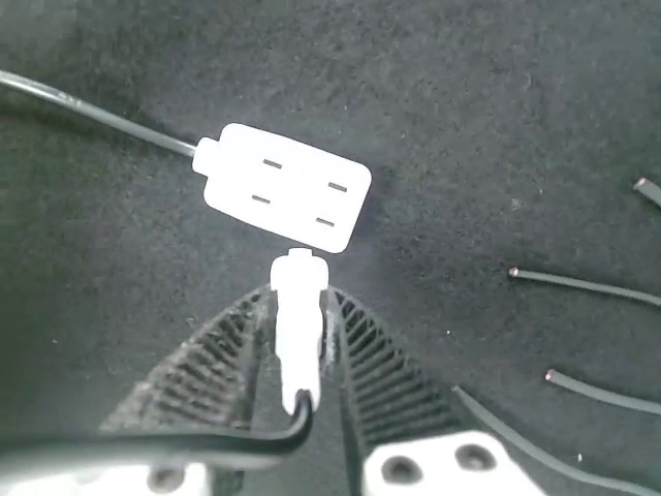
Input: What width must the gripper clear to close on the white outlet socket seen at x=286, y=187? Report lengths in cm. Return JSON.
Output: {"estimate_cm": 3.1}
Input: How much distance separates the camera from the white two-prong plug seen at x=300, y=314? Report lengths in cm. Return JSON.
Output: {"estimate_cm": 12.5}
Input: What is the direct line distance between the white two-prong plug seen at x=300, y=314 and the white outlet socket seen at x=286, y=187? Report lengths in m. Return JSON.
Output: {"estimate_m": 0.045}
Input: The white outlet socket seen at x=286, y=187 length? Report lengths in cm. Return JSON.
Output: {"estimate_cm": 5.7}
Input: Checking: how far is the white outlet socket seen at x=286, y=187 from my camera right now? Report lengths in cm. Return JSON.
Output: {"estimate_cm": 15.1}
